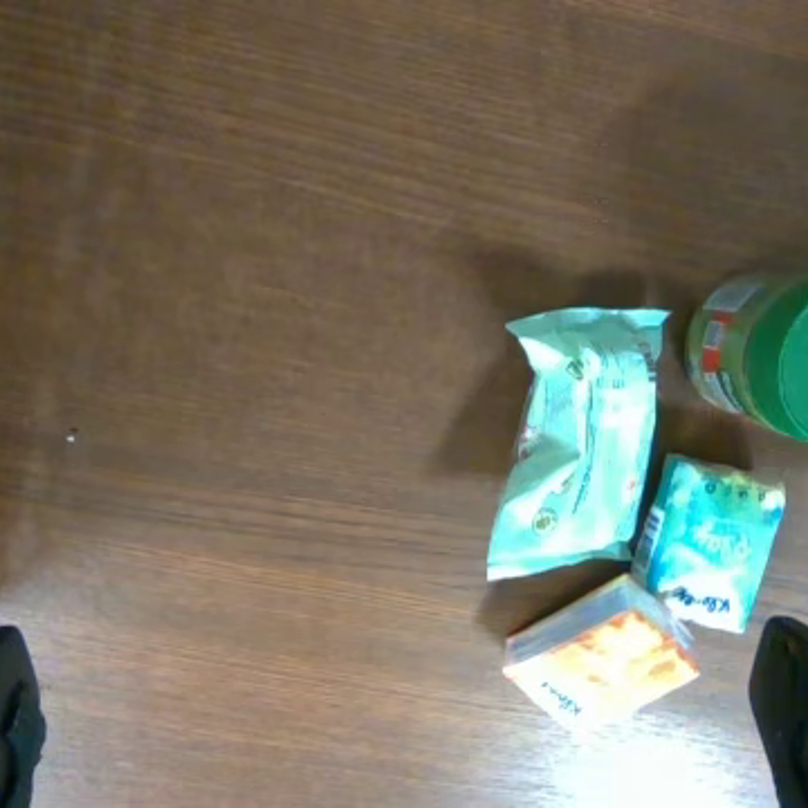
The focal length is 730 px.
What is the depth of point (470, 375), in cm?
34.6
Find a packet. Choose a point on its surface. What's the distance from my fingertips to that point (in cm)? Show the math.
Where the fingertips would meet: at (393, 663), depth ≈ 9.5 cm
Packet: at (564, 524), depth ≈ 31.7 cm
Forward = object depth − fingertip depth = 31.7 − 9.5 = 22.2 cm
Right of the fingertips ≈ 7.2 cm
Down from the fingertips ≈ 1.8 cm
Straight-line distance = √(forward² + right² + down²) = √(22.2² + 7.2² + 1.8²) = 23.4 cm
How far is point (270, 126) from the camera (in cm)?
32.2
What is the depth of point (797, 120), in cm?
33.2
